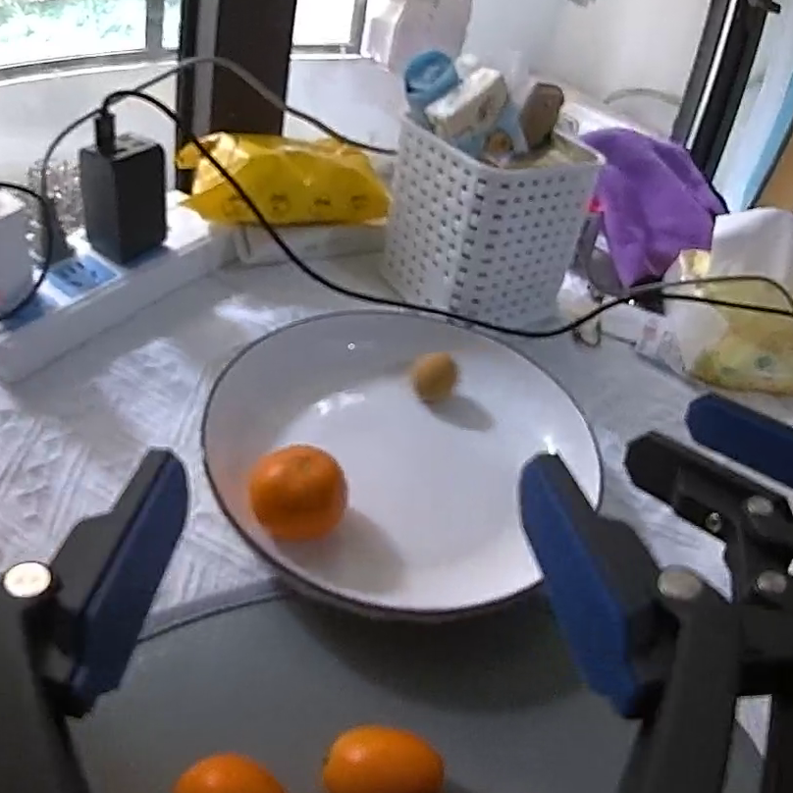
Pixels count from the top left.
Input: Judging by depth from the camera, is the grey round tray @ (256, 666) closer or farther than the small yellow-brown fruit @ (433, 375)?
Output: Closer.
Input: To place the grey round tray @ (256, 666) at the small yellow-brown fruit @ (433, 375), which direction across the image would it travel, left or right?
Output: Right.
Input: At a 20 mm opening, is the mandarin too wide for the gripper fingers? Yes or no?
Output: Yes.
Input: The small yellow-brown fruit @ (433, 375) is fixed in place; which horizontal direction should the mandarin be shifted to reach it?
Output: Right.
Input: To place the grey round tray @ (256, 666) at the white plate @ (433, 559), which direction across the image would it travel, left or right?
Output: Right.
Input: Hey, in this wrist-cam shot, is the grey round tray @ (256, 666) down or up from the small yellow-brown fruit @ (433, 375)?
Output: Down.
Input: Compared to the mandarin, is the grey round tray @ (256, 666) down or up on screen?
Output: Down.
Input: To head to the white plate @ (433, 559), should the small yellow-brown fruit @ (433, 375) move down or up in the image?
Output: Down.
